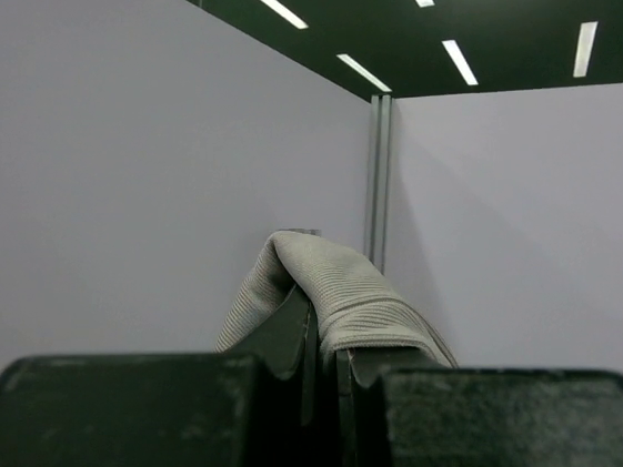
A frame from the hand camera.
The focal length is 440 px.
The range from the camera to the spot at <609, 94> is 56 cm.
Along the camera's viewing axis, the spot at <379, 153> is 73 cm out.
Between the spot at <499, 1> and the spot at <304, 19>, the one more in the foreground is the spot at <499, 1>.
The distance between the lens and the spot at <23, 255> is 29 cm.
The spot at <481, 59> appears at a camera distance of 268 cm.
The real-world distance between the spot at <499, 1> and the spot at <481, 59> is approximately 52 cm.
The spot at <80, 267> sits 32 cm from the camera.
